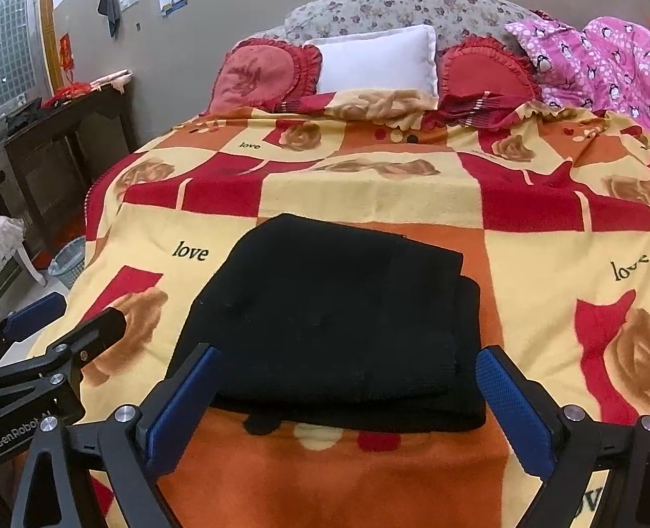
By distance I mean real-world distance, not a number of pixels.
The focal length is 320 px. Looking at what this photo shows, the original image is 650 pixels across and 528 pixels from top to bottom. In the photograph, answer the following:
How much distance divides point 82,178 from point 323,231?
2.586 metres

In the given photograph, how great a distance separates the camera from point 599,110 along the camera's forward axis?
0.578 meters

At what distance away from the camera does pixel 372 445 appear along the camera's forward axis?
6.89 inches

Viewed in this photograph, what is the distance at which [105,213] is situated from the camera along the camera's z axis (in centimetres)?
57.4

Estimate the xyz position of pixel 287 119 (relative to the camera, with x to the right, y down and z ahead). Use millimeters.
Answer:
(-103, -373, 759)

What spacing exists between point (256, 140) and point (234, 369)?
0.653 meters

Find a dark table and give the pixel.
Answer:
(63, 134)

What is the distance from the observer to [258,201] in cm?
35.7

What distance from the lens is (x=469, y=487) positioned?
0.459 ft

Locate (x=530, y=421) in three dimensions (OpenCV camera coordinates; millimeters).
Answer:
(56, 45, 66)

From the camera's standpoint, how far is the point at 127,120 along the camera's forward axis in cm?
150.8

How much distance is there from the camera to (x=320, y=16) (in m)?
0.787

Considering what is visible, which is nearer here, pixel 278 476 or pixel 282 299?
pixel 278 476

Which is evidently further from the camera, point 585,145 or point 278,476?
point 585,145

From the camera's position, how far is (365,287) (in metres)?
0.218

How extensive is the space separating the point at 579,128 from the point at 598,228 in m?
0.532

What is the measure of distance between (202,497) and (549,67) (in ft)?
3.468

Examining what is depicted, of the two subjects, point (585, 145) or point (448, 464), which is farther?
point (585, 145)
